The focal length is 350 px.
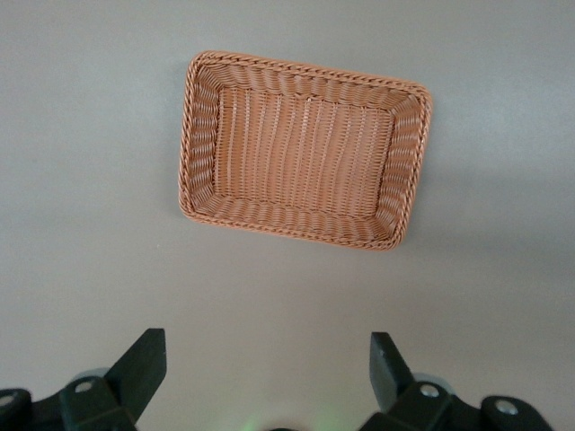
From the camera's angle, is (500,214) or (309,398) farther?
(309,398)

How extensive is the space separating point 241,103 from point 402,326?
0.47 metres

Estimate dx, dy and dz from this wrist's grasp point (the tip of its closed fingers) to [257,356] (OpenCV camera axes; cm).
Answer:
(-5.1, 19.2, 48.1)

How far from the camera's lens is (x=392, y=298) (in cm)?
61.0

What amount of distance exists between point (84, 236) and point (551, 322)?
0.84 metres

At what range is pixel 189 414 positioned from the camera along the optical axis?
682 mm

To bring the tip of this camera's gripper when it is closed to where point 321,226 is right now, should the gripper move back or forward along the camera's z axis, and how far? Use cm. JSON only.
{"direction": "forward", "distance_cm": 38.3}

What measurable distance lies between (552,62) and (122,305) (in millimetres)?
806

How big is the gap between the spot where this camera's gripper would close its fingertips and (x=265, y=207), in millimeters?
413

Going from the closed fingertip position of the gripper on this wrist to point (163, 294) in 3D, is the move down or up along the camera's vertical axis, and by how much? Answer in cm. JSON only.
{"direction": "down", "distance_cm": 7.2}

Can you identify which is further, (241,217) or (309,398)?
(309,398)

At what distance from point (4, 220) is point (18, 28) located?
12.34 inches

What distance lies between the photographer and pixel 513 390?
2.108 feet

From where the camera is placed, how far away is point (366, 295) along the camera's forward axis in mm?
610

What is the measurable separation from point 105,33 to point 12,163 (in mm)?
270

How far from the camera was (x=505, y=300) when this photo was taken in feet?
1.98

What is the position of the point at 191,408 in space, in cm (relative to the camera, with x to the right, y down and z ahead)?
(-19.3, 37.1, 67.9)

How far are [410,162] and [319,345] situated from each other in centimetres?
36.0

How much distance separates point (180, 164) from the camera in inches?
19.89

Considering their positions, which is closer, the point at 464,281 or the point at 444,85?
the point at 444,85

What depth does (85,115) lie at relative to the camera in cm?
55.5

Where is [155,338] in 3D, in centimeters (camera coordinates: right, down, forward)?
(-5.4, 4.8, 13.9)

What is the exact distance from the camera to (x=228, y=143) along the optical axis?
0.56 meters

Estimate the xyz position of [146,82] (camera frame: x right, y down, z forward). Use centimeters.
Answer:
(-22.4, -21.4, 53.9)

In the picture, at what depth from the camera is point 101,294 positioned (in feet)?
2.06
